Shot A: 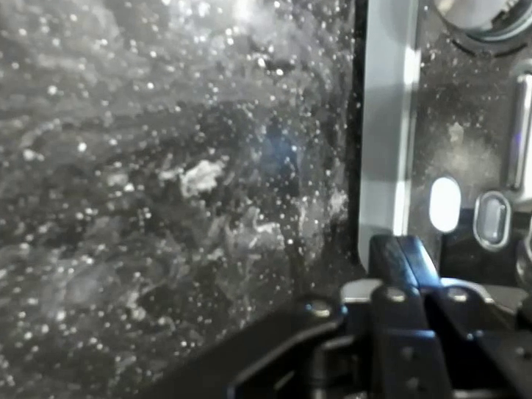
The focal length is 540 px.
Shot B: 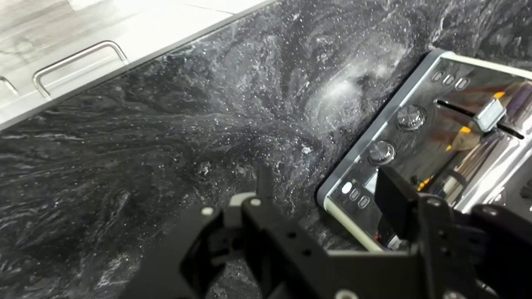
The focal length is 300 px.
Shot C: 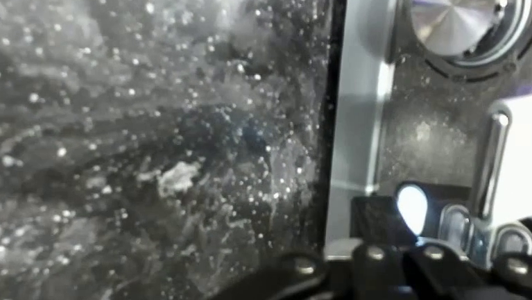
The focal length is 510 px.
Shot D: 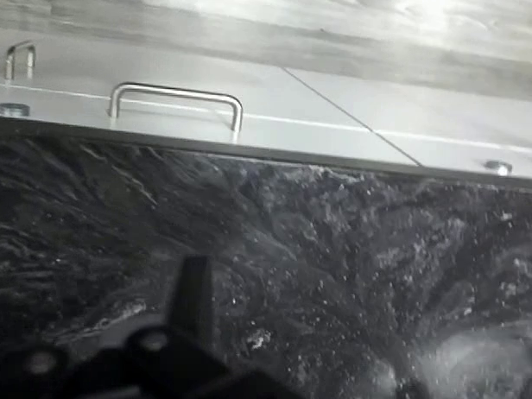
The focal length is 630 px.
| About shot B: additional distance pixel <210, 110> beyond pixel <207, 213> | 219 millimetres. |
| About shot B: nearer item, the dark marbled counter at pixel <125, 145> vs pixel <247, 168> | The dark marbled counter at pixel <125, 145>. |
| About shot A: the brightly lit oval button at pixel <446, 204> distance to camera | 161 millimetres. |
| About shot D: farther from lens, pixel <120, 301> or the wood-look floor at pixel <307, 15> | The wood-look floor at pixel <307, 15>. |
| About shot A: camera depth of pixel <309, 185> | 188 millimetres. |
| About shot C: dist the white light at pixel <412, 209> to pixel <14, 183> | 115 millimetres. |
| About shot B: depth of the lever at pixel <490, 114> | 316 millimetres. |
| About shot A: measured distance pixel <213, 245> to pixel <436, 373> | 96 millimetres. |
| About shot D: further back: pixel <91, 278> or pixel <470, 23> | Pixel <470, 23>. |
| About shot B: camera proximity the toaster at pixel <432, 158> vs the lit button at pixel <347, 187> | The toaster. |
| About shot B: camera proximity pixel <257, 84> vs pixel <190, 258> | Pixel <190, 258>. |
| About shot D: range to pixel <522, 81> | 1415 millimetres. |
